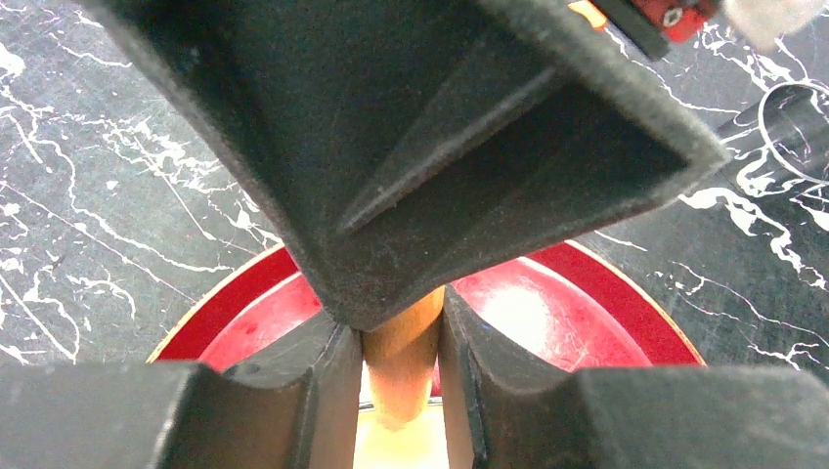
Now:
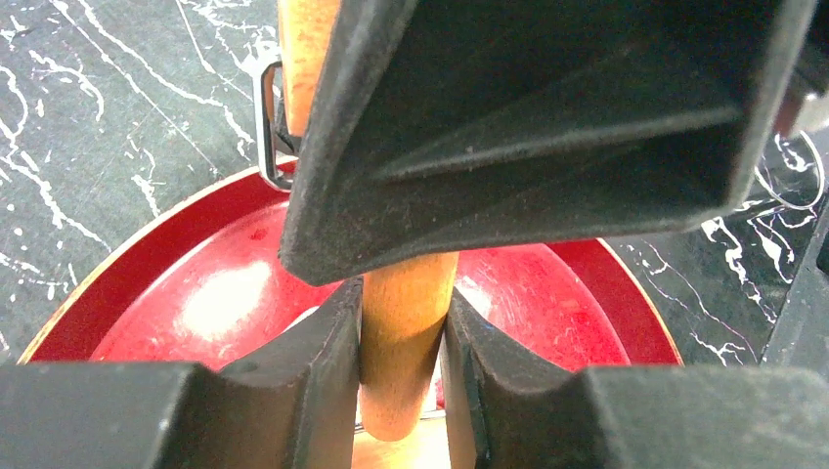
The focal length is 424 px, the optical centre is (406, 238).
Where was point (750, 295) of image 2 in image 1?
[811, 282]
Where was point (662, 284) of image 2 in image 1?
[703, 302]
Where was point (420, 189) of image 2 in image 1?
moved
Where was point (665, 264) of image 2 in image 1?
[701, 279]
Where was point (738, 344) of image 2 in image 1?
[809, 341]
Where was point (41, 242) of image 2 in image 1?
hidden
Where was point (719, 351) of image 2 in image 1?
[788, 355]
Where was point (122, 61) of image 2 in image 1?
[138, 257]
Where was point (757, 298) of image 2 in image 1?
[820, 283]
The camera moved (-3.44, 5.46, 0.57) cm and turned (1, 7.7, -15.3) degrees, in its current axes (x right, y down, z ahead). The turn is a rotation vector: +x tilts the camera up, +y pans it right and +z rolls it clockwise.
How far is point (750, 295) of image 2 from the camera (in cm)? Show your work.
Match in image 1: (811, 282)
Lens distortion: small
Without the rotation = (811, 282) rotated by (-1, -7.7, 15.3) degrees = (692, 372)
Shift in y = 372 - 295 = 77 px
Pixels from centre = 372 - 238 = 134 px
Depth = (focal length * move down - pixels from centre * move ahead) / shift = (424 * 5.46 - 134 * 0.57) / 77 = (2315.04 - 76.38) / 77 = 2238.66 / 77 = 29.1 cm
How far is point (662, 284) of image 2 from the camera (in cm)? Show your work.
Match in image 1: (703, 302)
Lens distortion: small
Without the rotation = (703, 302) rotated by (-1, -7.7, 15.3) degrees = (601, 368)
Shift in y = 368 - 284 = 84 px
Pixels from centre = 368 - 238 = 130 px
Depth = (focal length * move down - pixels from centre * move ahead) / shift = (424 * 5.46 - 130 * 0.57) / 84 = (2315.04 - 74.1) / 84 = 2240.94 / 84 = 26.7 cm
